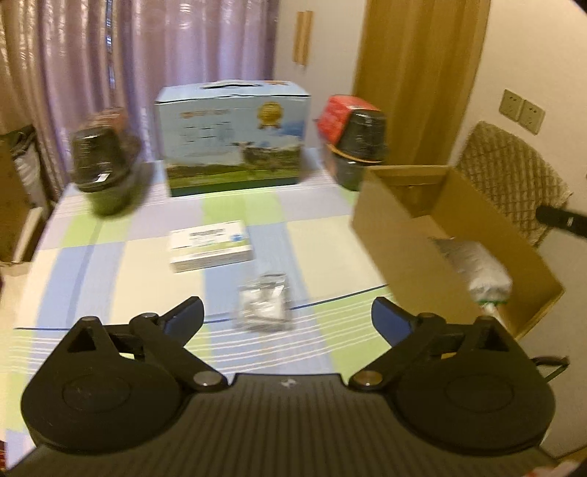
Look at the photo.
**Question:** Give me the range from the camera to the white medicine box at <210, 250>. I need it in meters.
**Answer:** The white medicine box at <210, 250> sits about 0.390 meters away.

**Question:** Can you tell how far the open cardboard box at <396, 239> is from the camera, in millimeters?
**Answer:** Its depth is about 361 millimeters.

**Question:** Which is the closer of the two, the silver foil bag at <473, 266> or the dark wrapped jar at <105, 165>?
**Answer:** That's the silver foil bag.

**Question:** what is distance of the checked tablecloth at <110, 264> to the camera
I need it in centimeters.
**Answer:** Somewhere near 37.3 centimeters.

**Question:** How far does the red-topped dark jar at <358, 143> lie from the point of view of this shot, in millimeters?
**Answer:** I'd estimate 501 millimeters.

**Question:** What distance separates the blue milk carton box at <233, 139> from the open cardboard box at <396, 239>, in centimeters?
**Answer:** Best guess: 32.3 centimeters.

